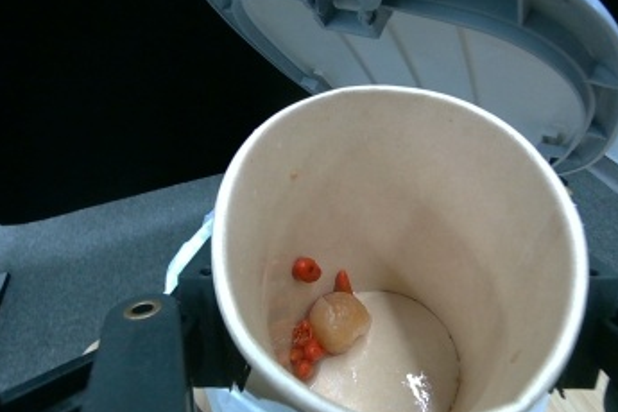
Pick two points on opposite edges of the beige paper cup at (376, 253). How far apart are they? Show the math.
True size ≈ 6.6 cm
Edge pixels: (214, 253), (584, 253)
Size in pixels = 584 − 214 = 370 px
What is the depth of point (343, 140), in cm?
10.5
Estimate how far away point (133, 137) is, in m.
1.19
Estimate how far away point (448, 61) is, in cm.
17.8
